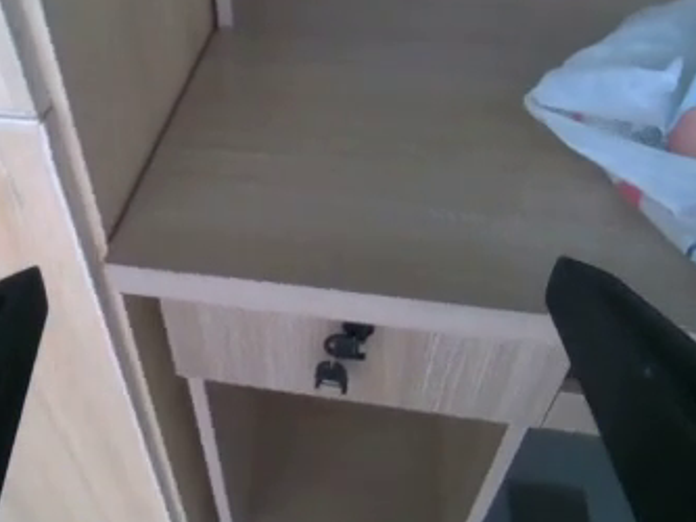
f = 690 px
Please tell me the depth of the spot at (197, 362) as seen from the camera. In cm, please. 51.8 cm.
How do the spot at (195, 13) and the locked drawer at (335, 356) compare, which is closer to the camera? The locked drawer at (335, 356).
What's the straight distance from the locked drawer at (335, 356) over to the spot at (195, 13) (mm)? 314 mm or so.
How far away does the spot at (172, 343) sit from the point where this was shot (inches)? Somewhere near 19.9 in.
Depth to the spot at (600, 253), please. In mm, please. Maybe 467 mm.
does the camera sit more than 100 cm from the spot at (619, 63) Nope
